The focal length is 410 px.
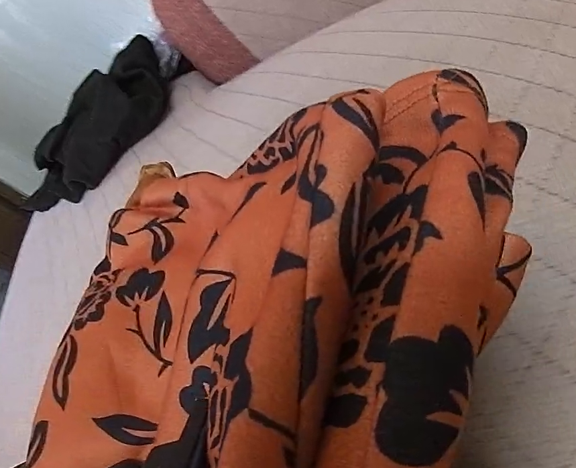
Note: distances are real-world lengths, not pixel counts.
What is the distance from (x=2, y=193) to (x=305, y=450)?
1294 millimetres

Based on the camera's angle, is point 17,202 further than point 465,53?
Yes

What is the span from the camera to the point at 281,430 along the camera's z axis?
0.231ft

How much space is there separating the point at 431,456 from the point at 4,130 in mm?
1238

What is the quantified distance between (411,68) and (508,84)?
91mm

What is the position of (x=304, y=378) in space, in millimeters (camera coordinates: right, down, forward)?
(3, 28, 76)

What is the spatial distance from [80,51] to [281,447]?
94.4cm

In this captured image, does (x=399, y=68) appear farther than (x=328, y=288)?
Yes

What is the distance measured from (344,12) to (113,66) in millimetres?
340

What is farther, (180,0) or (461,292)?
(180,0)

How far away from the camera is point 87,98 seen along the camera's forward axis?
53.7 cm

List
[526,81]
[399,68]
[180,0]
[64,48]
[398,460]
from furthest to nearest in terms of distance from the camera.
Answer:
[64,48]
[180,0]
[399,68]
[526,81]
[398,460]

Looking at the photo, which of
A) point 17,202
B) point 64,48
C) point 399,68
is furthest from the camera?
point 17,202

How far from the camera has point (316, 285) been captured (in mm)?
82

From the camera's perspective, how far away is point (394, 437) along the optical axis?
0.064 m

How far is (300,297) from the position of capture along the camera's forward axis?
81mm

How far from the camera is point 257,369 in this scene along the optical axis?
7.5cm

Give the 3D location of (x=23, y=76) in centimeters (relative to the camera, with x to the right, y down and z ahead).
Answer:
(-63.3, -41.4, 80.5)

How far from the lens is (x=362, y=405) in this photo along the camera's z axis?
0.073 m

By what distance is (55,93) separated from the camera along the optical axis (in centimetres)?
84.7

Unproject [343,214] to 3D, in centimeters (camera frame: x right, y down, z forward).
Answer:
(1.2, -0.4, 8.8)

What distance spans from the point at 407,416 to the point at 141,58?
1.915 feet

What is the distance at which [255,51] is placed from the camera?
1.481 feet
